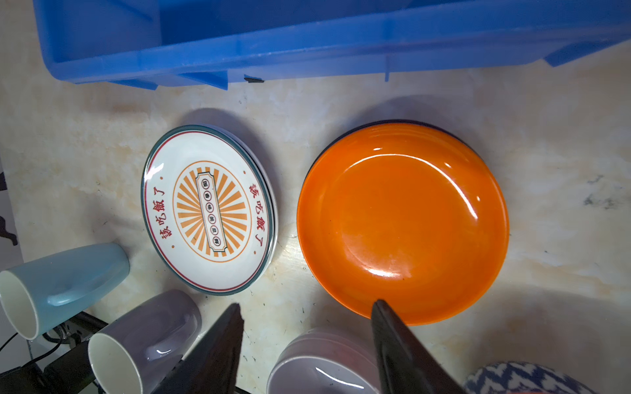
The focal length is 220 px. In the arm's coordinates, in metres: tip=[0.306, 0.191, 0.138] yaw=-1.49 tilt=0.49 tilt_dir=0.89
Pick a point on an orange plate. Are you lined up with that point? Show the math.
Orange plate: at (404, 216)
Where the gripper would land: (351, 228)
Gap right in the image ≈ 0.044 m
Gap up in the image ≈ 0.014 m
Image right, in the arm's axes = (cos(yaw), sin(yaw)) = (cos(-1.49), sin(-1.49)) = (0.081, -0.997)
Image up, in the arm's axes = (-sin(yaw), cos(yaw)) = (0.997, 0.081)
Move = gap right × image right + gap up × image up = 0.044 × (0.081, -0.997) + 0.014 × (0.997, 0.081) = (0.018, -0.043) m
New position = tip + move = (0.306, 0.191) + (0.018, -0.043) = (0.324, 0.148) m
Length of the move = √(0.018² + (-0.043)²) = 0.047 m
Lined up (within 0.02 m)? 0.047 ≥ 0.02, so no
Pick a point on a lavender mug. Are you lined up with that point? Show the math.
Lavender mug: at (136, 349)
Where the gripper would land: (351, 228)
Gap right in the image ≈ -0.211 m
Gap up in the image ≈ -0.126 m
Image right, in the arm's axes = (cos(yaw), sin(yaw)) = (cos(-1.49), sin(-1.49)) = (0.081, -0.997)
Image up, in the arm's axes = (-sin(yaw), cos(yaw)) = (0.997, 0.081)
Move = gap right × image right + gap up × image up = -0.211 × (0.081, -0.997) + (-0.126) × (0.997, 0.081) = (-0.143, 0.200) m
New position = tip + move = (0.306, 0.191) + (-0.143, 0.200) = (0.163, 0.391) m
Length of the move = √((-0.143)² + 0.200²) = 0.246 m
Lined up (within 0.02 m)? 0.246 ≥ 0.02, so no
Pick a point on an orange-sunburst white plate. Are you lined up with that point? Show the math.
Orange-sunburst white plate: at (209, 204)
Where the gripper would land: (351, 228)
Gap right in the image ≈ -0.169 m
Gap up in the image ≈ 0.010 m
Image right, in the arm's axes = (cos(yaw), sin(yaw)) = (cos(-1.49), sin(-1.49)) = (0.081, -0.997)
Image up, in the arm's axes = (-sin(yaw), cos(yaw)) = (0.997, 0.081)
Move = gap right × image right + gap up × image up = -0.169 × (0.081, -0.997) + 0.010 × (0.997, 0.081) = (-0.004, 0.169) m
New position = tip + move = (0.306, 0.191) + (-0.004, 0.169) = (0.302, 0.360) m
Length of the move = √((-0.004)² + 0.169²) = 0.169 m
Lined up (within 0.02 m)? 0.169 ≥ 0.02, so no
